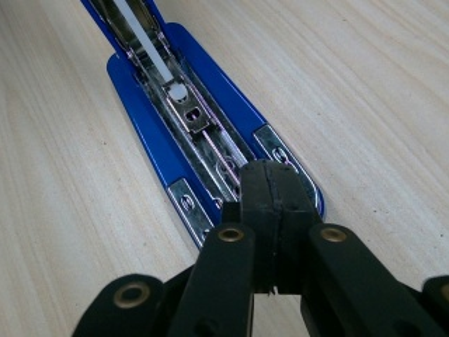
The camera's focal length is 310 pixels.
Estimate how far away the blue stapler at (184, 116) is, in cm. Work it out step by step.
Actual span ≈ 5.0 cm
Edges: (142, 140), (235, 88)
Span in pixels = √((235 - 142)² + (140 - 88)²) = 107 px
Distance from the camera = focal length · actual span / span in pixels = 310 · 5.0 / 107 = 14.5 cm
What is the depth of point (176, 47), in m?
0.15
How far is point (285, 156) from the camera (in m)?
0.13
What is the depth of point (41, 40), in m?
0.18
